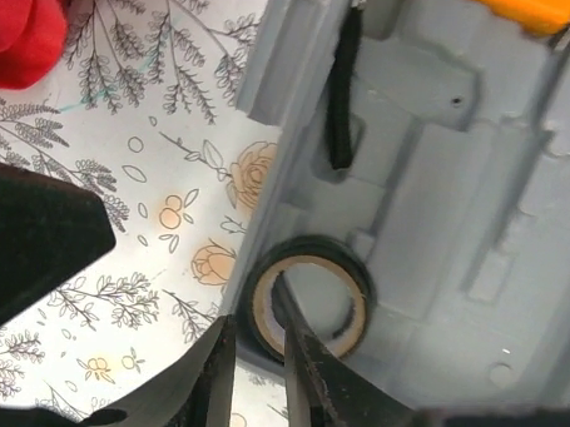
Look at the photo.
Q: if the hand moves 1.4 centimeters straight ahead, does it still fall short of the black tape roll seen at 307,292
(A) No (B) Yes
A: (B) Yes
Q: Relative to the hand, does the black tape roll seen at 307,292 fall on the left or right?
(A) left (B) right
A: (B) right
